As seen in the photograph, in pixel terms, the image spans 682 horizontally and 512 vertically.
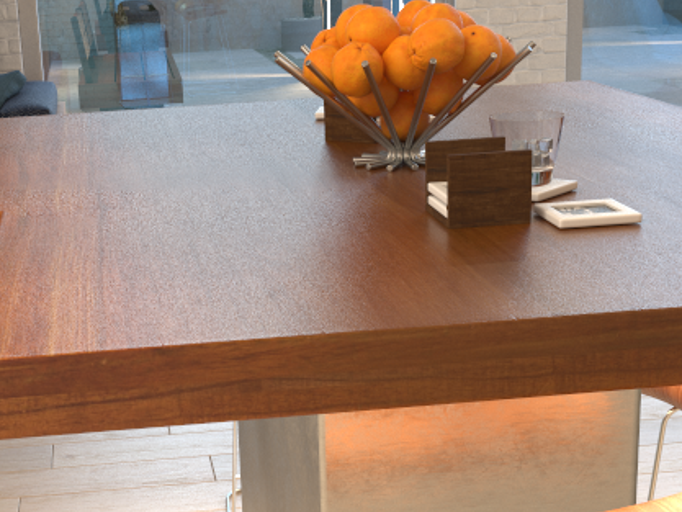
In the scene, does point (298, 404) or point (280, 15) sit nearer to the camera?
point (298, 404)

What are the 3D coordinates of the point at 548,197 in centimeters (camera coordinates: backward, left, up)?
(-177, -25, 7)

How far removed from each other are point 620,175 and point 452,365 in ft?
2.42

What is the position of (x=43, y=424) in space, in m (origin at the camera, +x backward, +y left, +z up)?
(-1.20, 0.25, -0.14)

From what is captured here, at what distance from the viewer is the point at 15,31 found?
6.54 metres

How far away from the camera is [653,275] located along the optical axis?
1.39m

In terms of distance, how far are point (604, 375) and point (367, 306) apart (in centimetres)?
22

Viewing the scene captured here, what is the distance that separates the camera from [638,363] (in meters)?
1.28

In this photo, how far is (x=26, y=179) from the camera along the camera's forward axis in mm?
2066

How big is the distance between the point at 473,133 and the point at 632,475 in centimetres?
80

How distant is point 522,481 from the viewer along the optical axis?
5.42 ft

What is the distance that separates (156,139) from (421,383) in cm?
125

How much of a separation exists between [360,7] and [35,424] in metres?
1.00

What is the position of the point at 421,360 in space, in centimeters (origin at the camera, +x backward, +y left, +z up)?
(-124, -7, -9)

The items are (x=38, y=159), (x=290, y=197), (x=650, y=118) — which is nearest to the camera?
(x=290, y=197)

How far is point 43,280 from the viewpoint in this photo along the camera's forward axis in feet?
4.75

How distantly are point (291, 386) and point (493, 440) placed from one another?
1.55 feet

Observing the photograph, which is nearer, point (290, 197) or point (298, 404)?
point (298, 404)

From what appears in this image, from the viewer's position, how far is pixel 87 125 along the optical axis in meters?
2.63

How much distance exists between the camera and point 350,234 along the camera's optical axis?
5.30 feet

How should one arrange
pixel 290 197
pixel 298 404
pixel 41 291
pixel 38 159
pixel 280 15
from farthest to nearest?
pixel 280 15
pixel 38 159
pixel 290 197
pixel 41 291
pixel 298 404

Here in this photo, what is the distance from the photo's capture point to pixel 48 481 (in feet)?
11.0

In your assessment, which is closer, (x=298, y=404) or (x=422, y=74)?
(x=298, y=404)
